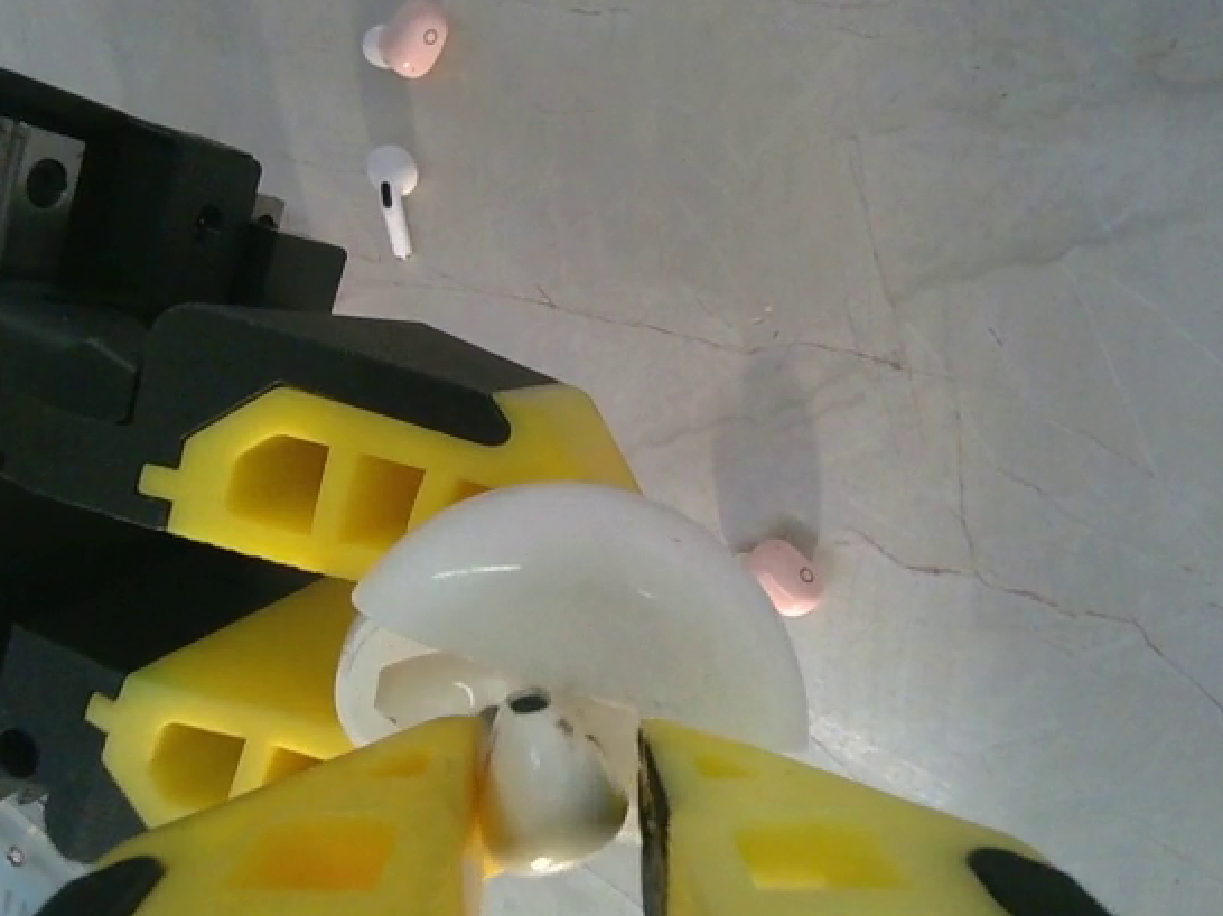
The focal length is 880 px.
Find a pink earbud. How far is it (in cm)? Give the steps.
Location: (406, 43)
Edge pixels: (384, 65), (439, 10)
Size in the image = sqrt((439 - 384)^2 + (65 - 10)^2) = 78 px
Real size: about 2.2 cm
Depth = focal length * real size / size in the image = 880 * 2.2 / 78 = 24.8 cm
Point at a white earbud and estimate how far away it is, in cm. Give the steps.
Location: (390, 162)
Edge pixels: (393, 146), (393, 251)
Size in the image = 251 - 146 = 105 px
Real size: about 3.1 cm
Depth = focal length * real size / size in the image = 880 * 3.1 / 105 = 26.0 cm
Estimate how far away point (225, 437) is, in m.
0.093
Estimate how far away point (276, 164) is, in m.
0.288
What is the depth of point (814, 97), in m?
0.220
